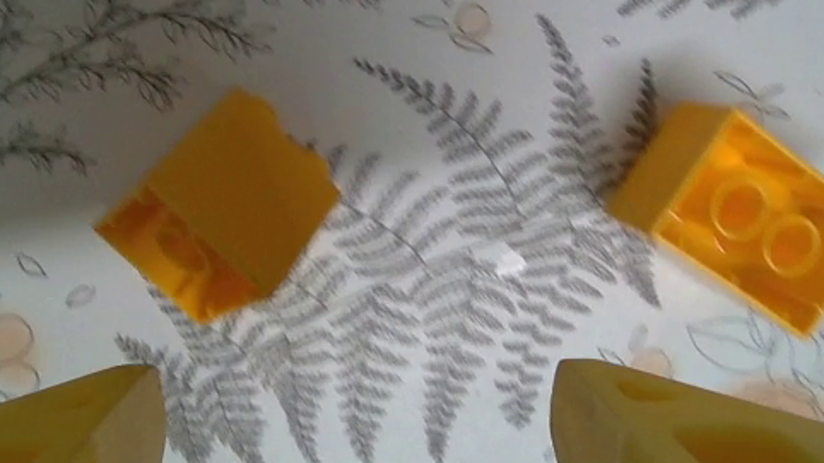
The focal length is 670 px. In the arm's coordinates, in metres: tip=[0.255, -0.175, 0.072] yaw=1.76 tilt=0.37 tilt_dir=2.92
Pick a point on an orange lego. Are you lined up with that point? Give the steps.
Orange lego: pixel (713, 188)
Where the gripper would land: (316, 268)
Gap right in the picture ≈ 0.084 m
Gap up in the picture ≈ 0.019 m
Picture right, in the arm's axes = (cos(yaw), sin(yaw)) = (cos(1.76), sin(1.76)) = (-0.188, 0.982)
Picture up, in the arm's axes = (-sin(yaw), cos(yaw)) = (-0.982, -0.188)
Move = gap right × picture right + gap up × picture up = 0.084 × (-0.188, 0.982) + 0.019 × (-0.982, -0.188) = (-0.034, 0.079) m
Goal = tip + move = (0.255, -0.175) + (-0.034, 0.079) = (0.221, -0.096) m
Distance to move = √((-0.034)² + 0.079²) = 0.086 m
Lined up (within 0.02 m)? 0.086 ≥ 0.02, so no
